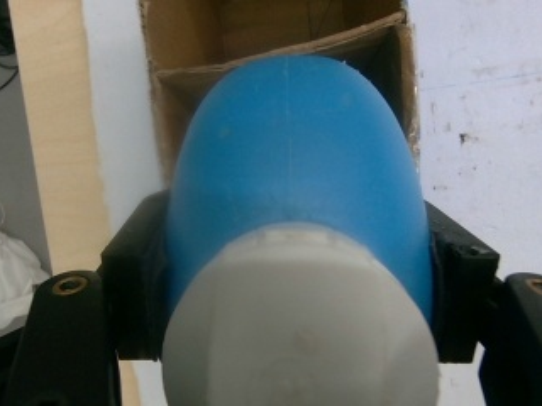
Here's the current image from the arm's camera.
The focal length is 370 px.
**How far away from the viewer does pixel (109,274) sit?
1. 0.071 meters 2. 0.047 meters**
1

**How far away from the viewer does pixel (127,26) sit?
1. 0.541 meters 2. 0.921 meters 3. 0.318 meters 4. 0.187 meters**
3

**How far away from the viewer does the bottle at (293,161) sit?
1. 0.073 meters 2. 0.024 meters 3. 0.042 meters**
1

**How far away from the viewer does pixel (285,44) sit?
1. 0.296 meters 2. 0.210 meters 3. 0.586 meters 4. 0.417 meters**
1

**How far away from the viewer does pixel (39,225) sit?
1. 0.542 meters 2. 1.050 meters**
2

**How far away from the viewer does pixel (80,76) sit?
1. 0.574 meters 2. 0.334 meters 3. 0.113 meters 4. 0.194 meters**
2

